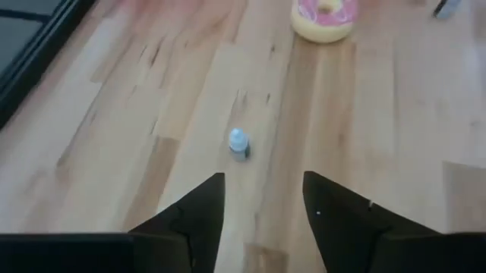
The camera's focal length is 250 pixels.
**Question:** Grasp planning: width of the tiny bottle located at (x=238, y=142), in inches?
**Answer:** approximately 0.8 in

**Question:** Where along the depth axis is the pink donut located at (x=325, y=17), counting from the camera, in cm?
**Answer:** approximately 30.2 cm

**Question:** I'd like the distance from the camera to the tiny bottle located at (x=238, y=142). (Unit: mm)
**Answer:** approximately 238 mm

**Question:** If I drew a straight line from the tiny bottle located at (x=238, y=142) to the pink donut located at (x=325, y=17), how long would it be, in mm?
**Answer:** approximately 198 mm

